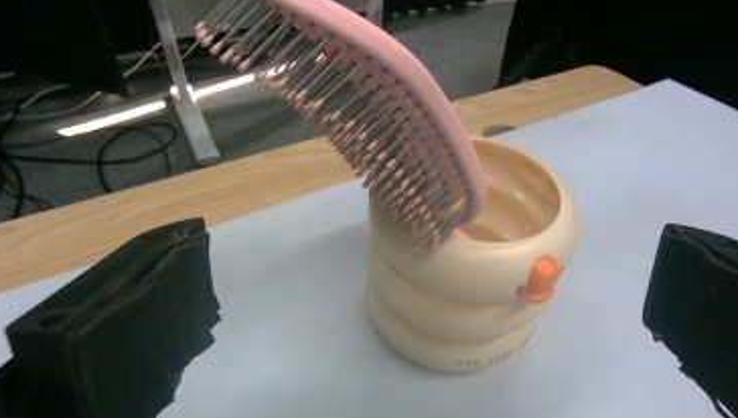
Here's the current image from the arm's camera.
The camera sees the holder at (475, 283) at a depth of 0.183 m.
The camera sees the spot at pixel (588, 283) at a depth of 0.290 m.
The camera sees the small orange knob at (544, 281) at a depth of 0.179 m.
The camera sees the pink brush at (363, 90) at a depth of 0.117 m.
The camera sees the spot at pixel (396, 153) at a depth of 0.135 m.
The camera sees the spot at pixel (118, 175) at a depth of 1.341 m.
